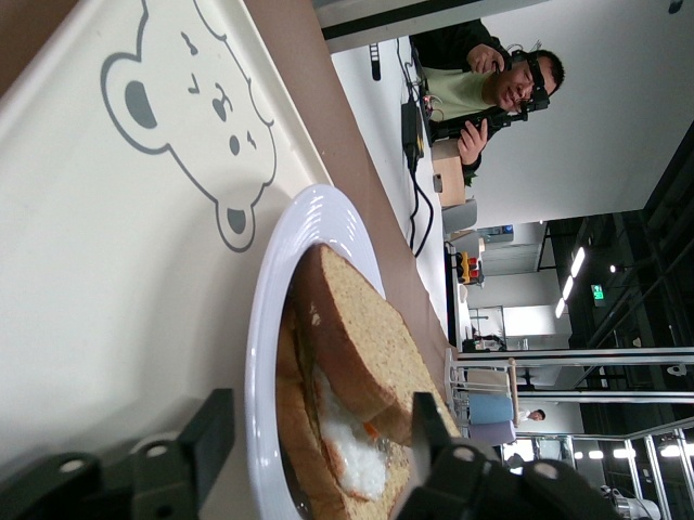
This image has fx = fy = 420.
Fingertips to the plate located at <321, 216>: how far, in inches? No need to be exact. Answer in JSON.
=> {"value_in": 4}
